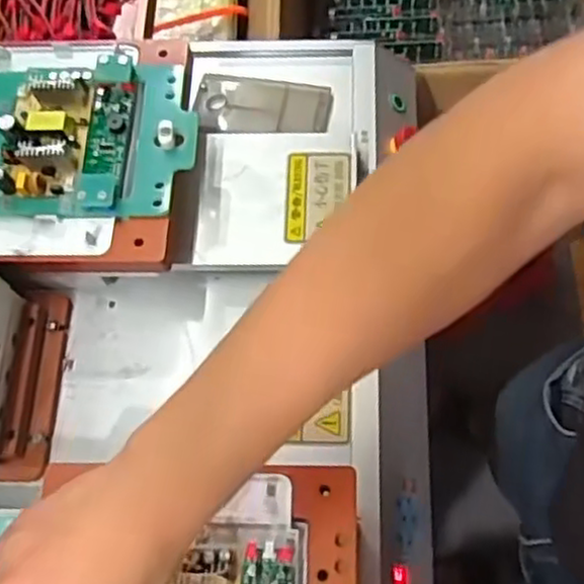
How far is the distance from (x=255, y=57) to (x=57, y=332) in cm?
30.5

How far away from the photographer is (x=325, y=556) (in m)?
0.434

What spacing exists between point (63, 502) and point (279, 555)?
0.439ft

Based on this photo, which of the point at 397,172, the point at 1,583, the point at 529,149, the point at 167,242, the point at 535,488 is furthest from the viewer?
the point at 535,488

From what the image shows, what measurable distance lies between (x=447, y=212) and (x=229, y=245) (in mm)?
308

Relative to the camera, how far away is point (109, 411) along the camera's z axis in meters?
0.541

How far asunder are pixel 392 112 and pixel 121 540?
17.57 inches

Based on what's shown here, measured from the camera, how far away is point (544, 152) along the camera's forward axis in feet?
0.923

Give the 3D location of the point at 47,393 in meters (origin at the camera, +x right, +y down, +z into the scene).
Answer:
(-0.183, 0.076, 0.548)

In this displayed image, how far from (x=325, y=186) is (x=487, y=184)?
29.0 centimetres

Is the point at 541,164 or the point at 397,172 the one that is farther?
the point at 397,172

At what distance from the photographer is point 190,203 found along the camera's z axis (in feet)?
1.812

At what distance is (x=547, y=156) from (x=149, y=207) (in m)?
0.324

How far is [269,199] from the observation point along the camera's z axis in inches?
22.79

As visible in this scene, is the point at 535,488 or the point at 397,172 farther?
the point at 535,488

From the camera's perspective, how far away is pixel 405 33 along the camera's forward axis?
97.5 centimetres

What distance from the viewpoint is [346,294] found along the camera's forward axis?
301 millimetres

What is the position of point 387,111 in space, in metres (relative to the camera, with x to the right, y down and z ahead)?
(0.087, -0.164, 0.644)

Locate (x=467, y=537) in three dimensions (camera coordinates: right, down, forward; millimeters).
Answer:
(343, 480, 1373)

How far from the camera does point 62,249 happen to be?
0.526 metres

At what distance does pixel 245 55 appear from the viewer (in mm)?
662

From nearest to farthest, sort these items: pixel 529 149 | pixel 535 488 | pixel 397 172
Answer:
1. pixel 529 149
2. pixel 397 172
3. pixel 535 488
